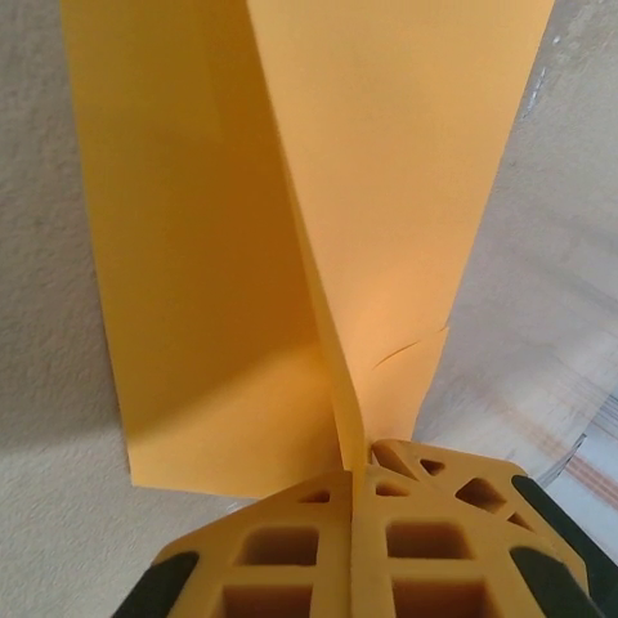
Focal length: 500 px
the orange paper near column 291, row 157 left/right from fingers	Left 0.4 in.
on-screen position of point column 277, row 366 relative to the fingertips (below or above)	Above.
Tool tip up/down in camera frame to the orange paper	Up.
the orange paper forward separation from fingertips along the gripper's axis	0.5 in.
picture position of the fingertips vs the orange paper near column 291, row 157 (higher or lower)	Lower.
